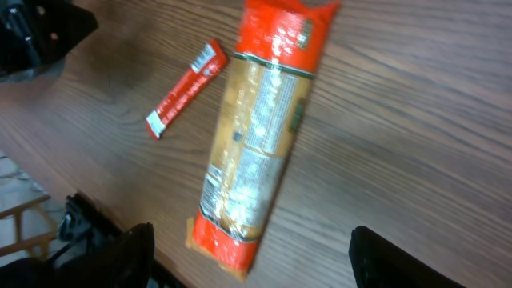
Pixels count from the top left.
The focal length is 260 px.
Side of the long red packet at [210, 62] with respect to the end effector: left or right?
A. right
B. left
B.
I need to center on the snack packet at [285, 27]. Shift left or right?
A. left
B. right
B.
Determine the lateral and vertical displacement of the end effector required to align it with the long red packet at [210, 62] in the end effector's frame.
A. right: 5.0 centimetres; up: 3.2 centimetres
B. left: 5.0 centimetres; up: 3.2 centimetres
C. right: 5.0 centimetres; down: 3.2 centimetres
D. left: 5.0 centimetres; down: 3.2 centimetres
B.
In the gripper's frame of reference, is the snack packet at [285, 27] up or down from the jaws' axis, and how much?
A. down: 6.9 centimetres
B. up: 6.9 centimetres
B.
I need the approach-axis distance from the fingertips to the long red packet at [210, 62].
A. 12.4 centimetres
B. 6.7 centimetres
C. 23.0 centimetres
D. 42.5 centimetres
C.
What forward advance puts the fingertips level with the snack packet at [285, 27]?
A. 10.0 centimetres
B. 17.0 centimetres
B.
